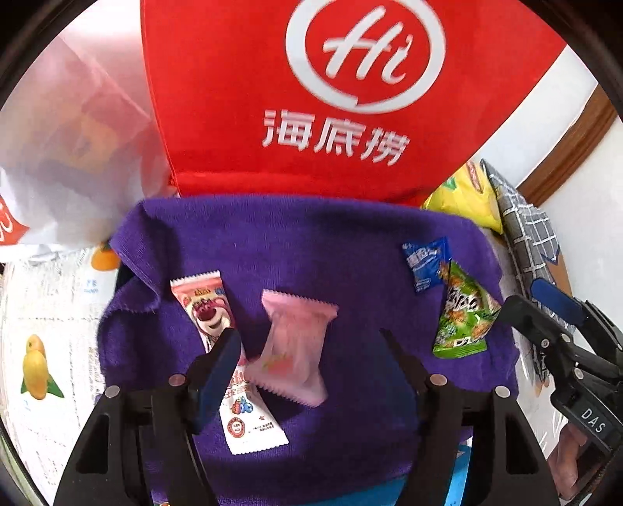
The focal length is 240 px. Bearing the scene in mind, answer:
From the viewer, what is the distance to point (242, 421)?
11.8 centimetres

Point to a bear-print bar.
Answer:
(218,330)

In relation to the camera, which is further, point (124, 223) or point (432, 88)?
point (124, 223)

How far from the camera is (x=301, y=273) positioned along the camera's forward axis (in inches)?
7.21

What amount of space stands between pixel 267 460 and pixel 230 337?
98mm

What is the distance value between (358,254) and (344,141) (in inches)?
3.77

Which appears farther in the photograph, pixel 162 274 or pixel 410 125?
pixel 162 274

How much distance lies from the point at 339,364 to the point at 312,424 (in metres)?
0.047

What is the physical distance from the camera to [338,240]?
0.199m

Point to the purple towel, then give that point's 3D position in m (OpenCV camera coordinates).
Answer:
(312, 241), at (0.004, -0.023, 0.193)

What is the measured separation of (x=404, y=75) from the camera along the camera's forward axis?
0.287 ft

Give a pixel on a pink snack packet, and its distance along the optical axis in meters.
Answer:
(294, 348), 0.135 meters

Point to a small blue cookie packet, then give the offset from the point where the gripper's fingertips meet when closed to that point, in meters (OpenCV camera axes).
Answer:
[425,262], offset (0.107, -0.041, 0.066)

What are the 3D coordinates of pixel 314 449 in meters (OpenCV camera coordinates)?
(0.005, 0.123, 0.130)

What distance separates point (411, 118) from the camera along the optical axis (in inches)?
4.52

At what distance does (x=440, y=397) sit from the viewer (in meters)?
0.061

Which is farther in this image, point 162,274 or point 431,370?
point 431,370

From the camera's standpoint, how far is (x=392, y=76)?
9.0cm

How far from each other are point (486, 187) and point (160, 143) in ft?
1.282

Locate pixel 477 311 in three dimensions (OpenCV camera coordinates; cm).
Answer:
(13.6, 3.3, 15.4)

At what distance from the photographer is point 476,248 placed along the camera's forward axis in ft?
0.686

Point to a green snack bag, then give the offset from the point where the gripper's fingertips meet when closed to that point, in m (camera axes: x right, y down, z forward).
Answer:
(463,315), offset (0.130, 0.003, 0.034)
